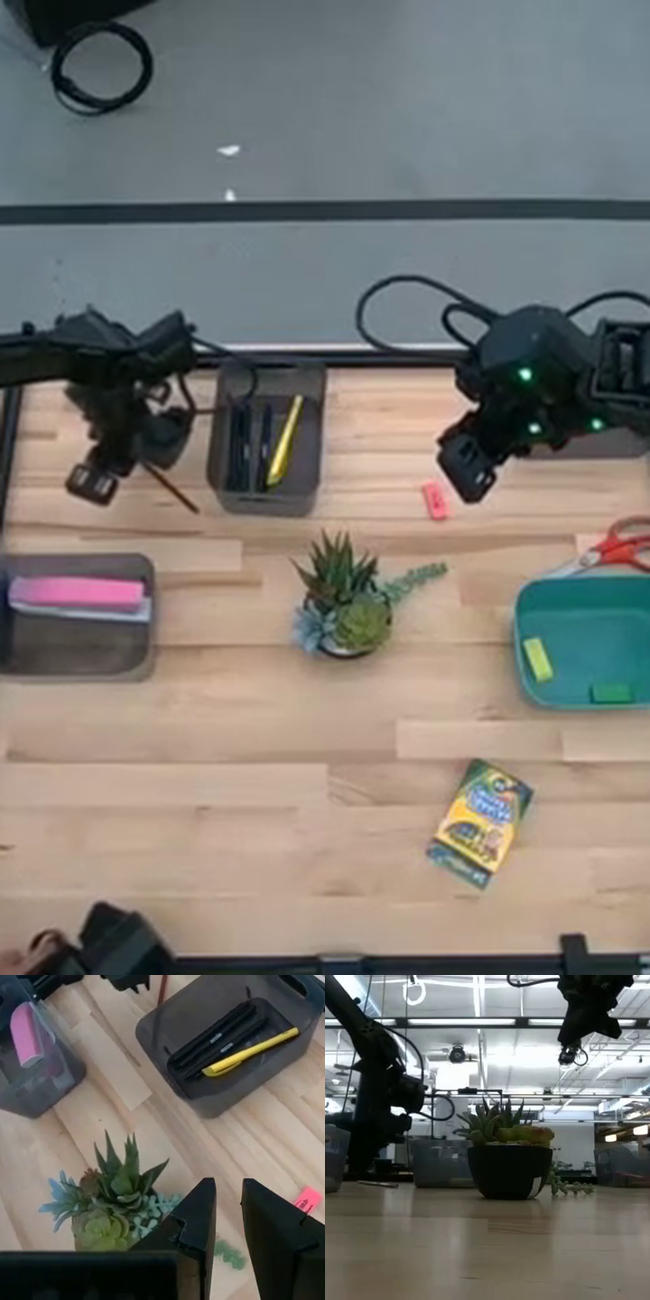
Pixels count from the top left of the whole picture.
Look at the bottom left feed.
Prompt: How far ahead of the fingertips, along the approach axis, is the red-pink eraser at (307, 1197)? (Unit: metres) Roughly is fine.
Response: 0.19 meters

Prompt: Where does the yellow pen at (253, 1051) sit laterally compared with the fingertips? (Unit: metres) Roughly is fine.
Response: 0.06 meters right

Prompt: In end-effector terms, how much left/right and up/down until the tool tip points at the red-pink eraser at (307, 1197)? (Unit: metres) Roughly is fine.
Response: 0.11 meters right, 0.12 meters down

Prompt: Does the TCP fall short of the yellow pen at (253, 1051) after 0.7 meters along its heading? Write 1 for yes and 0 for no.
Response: 0

